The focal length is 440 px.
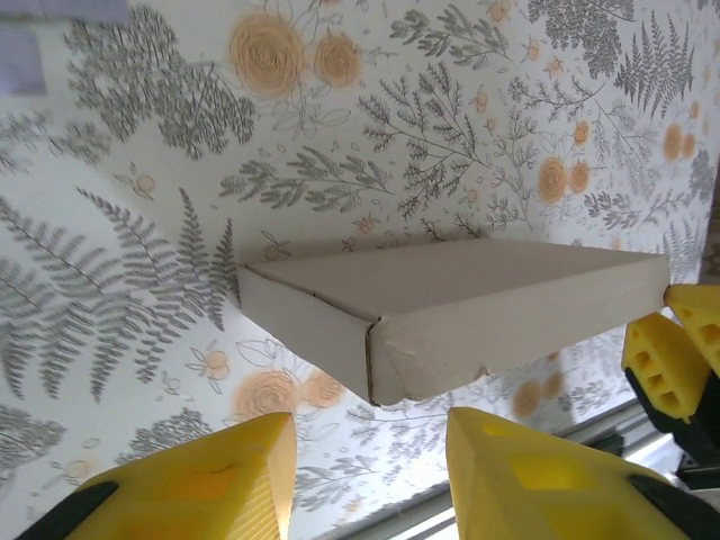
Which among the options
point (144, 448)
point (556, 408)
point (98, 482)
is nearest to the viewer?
point (98, 482)

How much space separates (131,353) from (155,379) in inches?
0.76

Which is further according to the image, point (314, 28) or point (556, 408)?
point (556, 408)

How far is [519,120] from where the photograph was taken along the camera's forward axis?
0.340m

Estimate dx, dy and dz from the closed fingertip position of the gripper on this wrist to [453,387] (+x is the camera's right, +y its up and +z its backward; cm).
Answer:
(2.7, -0.3, -4.6)

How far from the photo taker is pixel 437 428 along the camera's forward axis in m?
0.350

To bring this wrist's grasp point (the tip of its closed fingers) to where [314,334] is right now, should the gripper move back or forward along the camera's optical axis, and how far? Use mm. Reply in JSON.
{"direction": "forward", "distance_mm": 69}

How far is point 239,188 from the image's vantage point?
233 millimetres

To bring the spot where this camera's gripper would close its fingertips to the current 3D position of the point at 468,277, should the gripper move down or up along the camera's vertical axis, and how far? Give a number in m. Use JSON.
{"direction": "up", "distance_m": 0.032}

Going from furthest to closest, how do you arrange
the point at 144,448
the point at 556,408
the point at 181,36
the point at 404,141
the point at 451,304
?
the point at 556,408 → the point at 404,141 → the point at 144,448 → the point at 181,36 → the point at 451,304

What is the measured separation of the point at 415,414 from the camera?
1.098 feet

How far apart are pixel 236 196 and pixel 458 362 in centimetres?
15.1

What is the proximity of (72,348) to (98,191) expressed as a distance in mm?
74

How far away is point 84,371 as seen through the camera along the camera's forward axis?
0.208 metres

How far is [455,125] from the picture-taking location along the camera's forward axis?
306 mm

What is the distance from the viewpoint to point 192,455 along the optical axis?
0.237ft

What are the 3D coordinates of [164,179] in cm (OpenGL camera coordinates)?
(-9.7, 4.4, -21.2)

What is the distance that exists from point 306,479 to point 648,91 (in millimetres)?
478

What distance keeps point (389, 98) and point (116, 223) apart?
0.172m

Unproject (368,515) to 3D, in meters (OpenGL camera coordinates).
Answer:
(0.003, -0.184, -0.327)

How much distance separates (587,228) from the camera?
418 millimetres

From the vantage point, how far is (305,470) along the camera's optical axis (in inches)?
11.34

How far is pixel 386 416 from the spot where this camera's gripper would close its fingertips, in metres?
0.237

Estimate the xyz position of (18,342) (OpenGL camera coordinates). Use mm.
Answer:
(-153, -32, -192)

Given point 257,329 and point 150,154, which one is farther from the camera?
point 257,329

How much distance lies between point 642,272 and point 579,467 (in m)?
0.186
